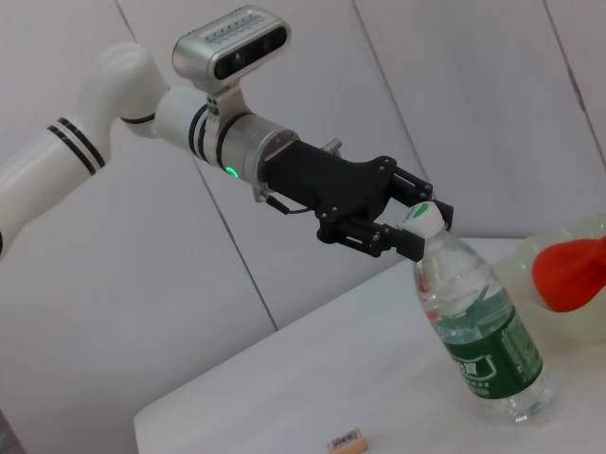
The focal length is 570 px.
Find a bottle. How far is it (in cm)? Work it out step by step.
Location: (470, 311)
Edges: (411, 211), (534, 416)
Apparent size = sqrt((534 - 411)^2 + (416 - 211)^2) = 239 px
True size: about 18.5 cm
Distance = focal length * true size / apparent size = 570 * 18.5 / 239 = 44.1 cm
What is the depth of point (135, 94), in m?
0.483
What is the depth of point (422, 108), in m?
0.928
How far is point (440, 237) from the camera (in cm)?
41.6
